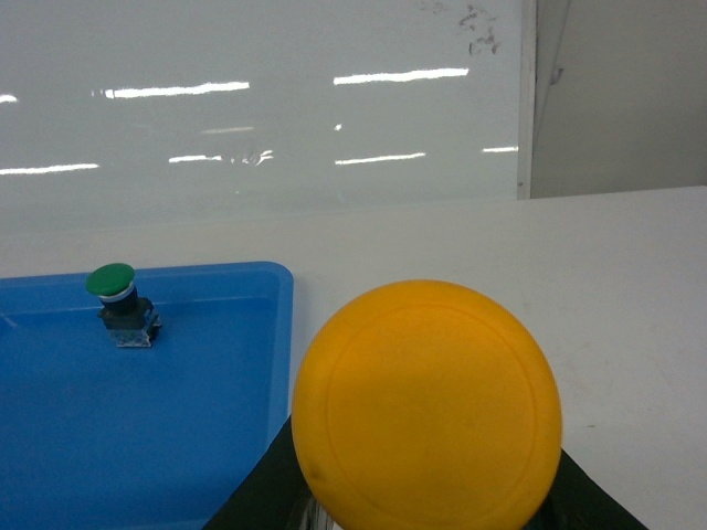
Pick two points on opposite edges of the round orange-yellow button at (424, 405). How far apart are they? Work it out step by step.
True size ~ 4.0 cm
Edges: (293, 405), (560, 405)
Size in the image = 560 - 293 = 267 px
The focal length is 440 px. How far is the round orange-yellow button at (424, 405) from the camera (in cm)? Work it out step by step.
Distance = focal length * true size / size in the image = 440 * 4.0 / 267 = 6.6 cm
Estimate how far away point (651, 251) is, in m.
0.52
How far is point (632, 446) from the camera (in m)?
0.33
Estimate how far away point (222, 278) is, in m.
0.45
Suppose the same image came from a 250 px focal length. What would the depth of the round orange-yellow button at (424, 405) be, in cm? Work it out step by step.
Distance = focal length * true size / size in the image = 250 * 4.0 / 267 = 3.7 cm
